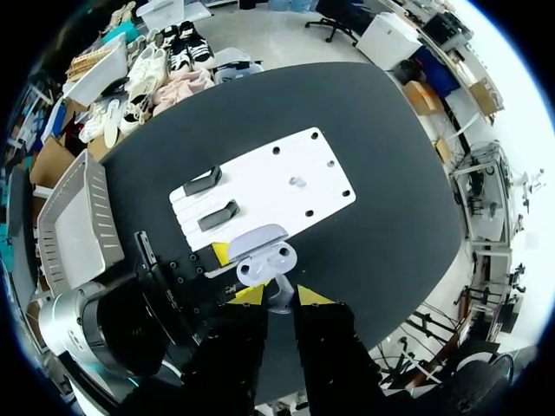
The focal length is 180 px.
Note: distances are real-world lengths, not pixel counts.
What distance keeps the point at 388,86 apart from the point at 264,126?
1.426 ft

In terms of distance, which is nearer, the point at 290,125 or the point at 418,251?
the point at 290,125

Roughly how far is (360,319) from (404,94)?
7.459ft

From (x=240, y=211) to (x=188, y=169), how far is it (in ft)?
0.407

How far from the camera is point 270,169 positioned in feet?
0.983

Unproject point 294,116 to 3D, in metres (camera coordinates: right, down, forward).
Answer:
(0.026, -0.199, 0.321)

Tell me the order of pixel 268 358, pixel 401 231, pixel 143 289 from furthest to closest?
pixel 401 231 → pixel 268 358 → pixel 143 289

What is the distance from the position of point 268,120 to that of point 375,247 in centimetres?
32.5

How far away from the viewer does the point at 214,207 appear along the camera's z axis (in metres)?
0.283

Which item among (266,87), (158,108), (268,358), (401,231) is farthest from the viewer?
(158,108)

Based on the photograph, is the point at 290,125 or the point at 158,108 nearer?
the point at 290,125

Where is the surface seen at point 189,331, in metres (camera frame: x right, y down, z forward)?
(-0.085, 0.106, 0.130)

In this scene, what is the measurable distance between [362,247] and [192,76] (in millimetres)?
767

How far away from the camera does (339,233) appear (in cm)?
32.1

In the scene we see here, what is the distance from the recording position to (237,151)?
0.301m

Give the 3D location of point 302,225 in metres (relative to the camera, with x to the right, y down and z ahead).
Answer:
(0.035, 0.014, 0.303)

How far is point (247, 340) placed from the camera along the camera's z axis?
0.213 feet

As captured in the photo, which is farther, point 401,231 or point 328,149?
point 401,231

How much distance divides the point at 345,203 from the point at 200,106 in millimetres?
345

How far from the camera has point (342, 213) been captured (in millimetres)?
323

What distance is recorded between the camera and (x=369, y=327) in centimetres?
32.5

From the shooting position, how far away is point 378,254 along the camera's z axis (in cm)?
33.3

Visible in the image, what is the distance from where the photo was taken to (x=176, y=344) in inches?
4.62
